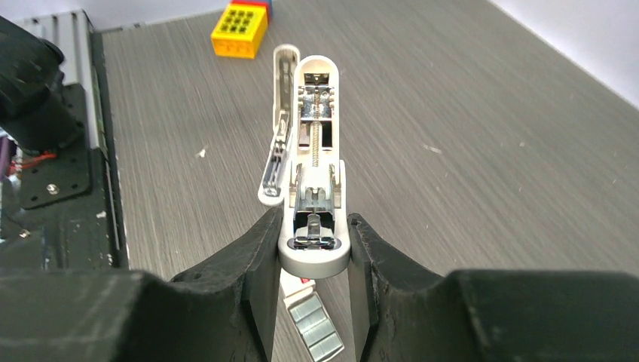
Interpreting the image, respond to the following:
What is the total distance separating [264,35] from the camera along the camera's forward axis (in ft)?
1.808

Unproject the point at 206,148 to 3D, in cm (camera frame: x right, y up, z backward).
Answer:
(-14.6, 4.3, -41.2)

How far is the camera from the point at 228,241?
1.124 feet

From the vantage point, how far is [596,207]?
0.378 meters

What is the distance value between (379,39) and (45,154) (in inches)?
19.85

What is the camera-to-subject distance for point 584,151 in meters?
0.425

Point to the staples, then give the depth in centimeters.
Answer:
(315, 325), 28.8 centimeters

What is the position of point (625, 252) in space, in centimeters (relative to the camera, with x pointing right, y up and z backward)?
(32.6, -7.5, -34.7)

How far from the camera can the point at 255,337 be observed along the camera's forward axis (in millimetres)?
90

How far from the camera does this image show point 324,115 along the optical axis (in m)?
0.164

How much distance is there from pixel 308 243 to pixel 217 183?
0.290m

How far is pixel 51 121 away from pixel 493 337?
0.469 metres

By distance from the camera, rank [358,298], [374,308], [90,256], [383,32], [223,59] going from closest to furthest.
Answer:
[374,308], [358,298], [90,256], [223,59], [383,32]

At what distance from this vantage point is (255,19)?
1.706 ft

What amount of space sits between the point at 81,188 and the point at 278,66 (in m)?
0.260

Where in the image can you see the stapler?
(316, 155)

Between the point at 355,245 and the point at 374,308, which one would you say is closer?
the point at 374,308

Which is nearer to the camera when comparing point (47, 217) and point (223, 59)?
point (47, 217)

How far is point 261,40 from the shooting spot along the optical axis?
0.542 m
